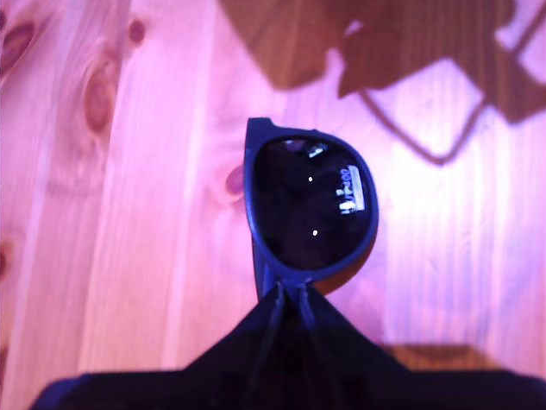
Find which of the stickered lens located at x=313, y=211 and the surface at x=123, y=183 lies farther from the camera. the surface at x=123, y=183
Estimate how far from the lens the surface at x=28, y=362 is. approx. 19.8 cm
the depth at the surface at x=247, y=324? approx. 10.0 cm
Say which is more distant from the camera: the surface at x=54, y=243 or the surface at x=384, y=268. the surface at x=54, y=243
